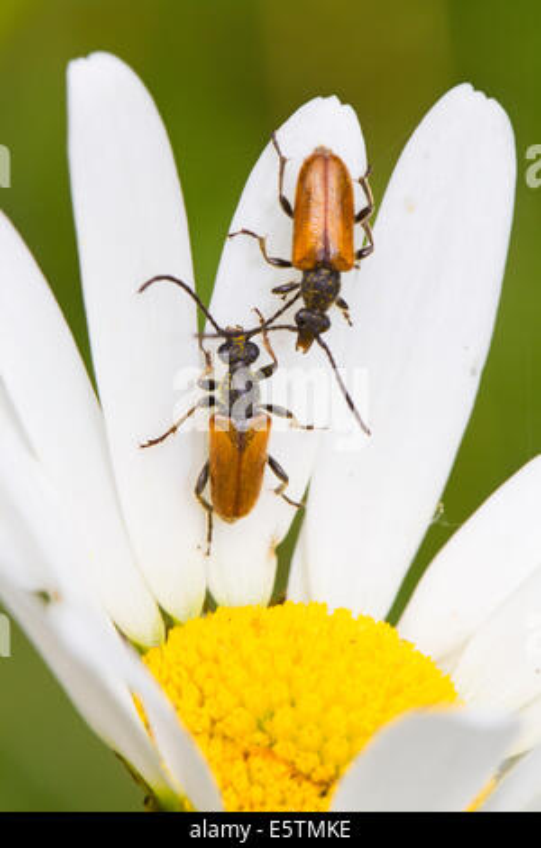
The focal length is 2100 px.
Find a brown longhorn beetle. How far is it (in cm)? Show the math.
Position in the image: (320, 242)
Edges: (323, 148), (359, 423)
Apparent span = sqrt((359 - 323)^2 + (423 - 148)^2) = 277 px
Physical span: about 1.1 cm
Depth = focal length * physical span / apparent span = 2100 * 1.1 / 277 = 8.3 cm
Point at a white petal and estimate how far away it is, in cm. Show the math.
Position in the image: (134, 320)
Edges: (107, 55), (177, 617)
Apparent span = sqrt((177 - 107)^2 + (617 - 55)^2) = 566 px
Physical span: about 2.1 cm
Depth = focal length * physical span / apparent span = 2100 * 2.1 / 566 = 7.8 cm
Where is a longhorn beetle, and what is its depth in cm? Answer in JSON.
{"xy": [233, 423], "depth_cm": 8.0}
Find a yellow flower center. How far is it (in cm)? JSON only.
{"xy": [289, 697], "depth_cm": 7.3}
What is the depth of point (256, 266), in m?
0.080
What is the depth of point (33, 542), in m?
0.064
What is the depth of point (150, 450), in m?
0.080
